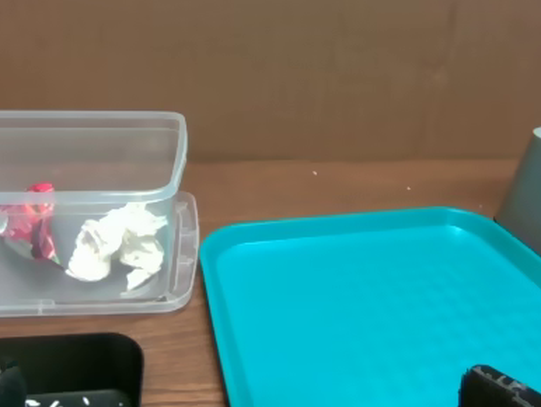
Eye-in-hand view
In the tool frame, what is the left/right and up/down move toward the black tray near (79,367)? 10.1 centimetres to the left, then 13.0 centimetres down.
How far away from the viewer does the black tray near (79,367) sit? 27.9 centimetres.
